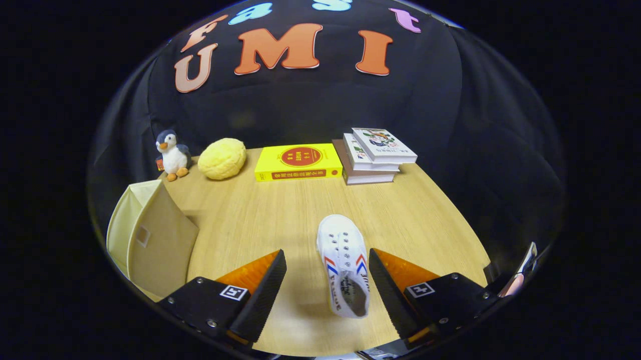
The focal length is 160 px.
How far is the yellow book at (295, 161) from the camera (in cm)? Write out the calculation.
Actual span ≈ 27.4 cm
Opposite edges: (257, 164), (339, 159)
Apparent span = sqrt((339 - 257)^2 + (164 - 159)^2) = 82 px
Distance = focal length * actual span / apparent span = 160 * 27.4 / 82 = 53.5 cm
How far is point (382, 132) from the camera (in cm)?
65.6
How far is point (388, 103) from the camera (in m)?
0.66
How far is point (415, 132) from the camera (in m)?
0.76
